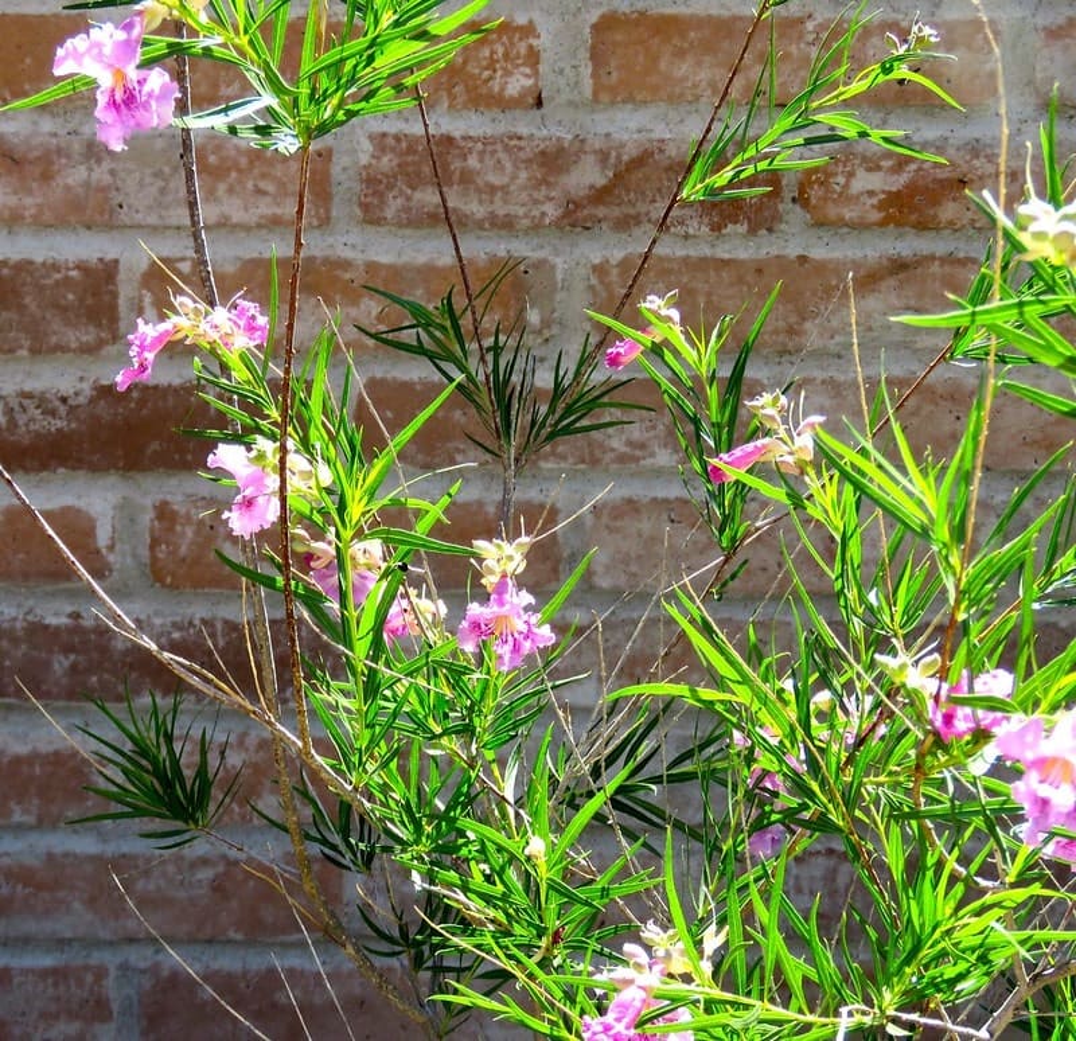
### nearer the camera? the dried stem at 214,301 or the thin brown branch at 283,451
It looks like the thin brown branch is nearer.

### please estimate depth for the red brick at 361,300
1324 millimetres from the camera.

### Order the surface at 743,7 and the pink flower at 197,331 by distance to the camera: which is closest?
Going with the pink flower at 197,331.

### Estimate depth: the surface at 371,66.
I'd say 765 millimetres.

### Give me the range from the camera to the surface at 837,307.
Roughly 1327 millimetres.

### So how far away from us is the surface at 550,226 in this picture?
Looks like 1320 millimetres.

